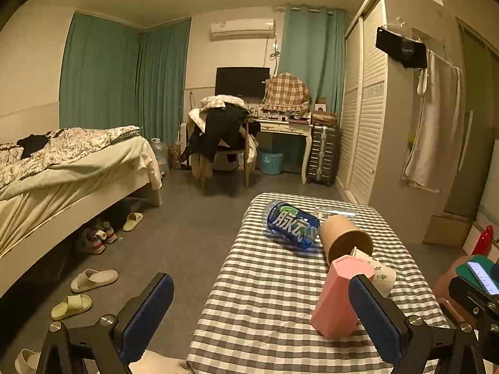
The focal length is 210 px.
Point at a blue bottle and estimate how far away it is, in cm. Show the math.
Location: (292, 225)
Endpoints: (263, 213), (317, 238)
Apparent size = √((317 − 263)² + (238 − 213)²) = 60 px
Physical size ≈ 11.9 cm
Depth = focal length × physical size ÷ apparent size = 210 × 11.9 ÷ 60 = 41.6 cm
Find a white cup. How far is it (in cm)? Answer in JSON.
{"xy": [382, 275], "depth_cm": 26.2}
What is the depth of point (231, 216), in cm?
160.7
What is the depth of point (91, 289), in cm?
76.4
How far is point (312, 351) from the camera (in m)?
0.206
